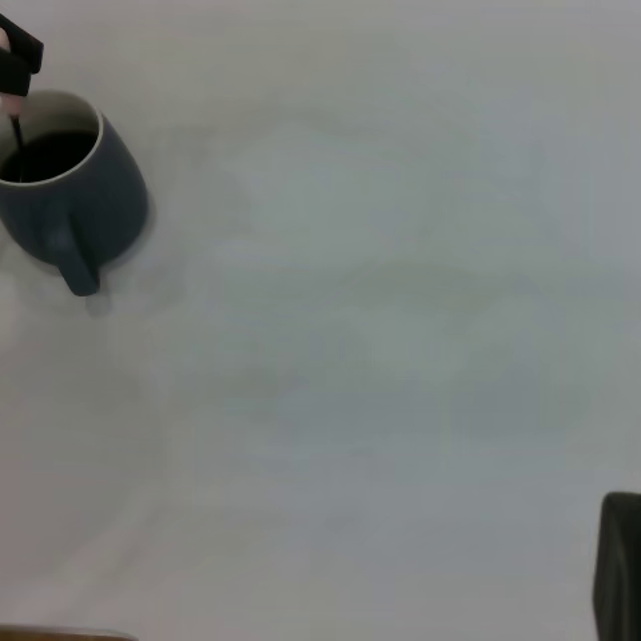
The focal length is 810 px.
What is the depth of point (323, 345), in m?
0.53
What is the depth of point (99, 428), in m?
0.50
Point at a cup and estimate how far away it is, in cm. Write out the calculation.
Location: (76, 221)
Opposite edges: (5, 227), (125, 150)
Apparent span = √((125 - 5)² + (227 - 150)²) = 143 px
True span ≈ 9.2 cm
Depth = focal length × true span / apparent span = 810 × 9.2 / 143 = 52.1 cm
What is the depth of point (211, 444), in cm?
49.5
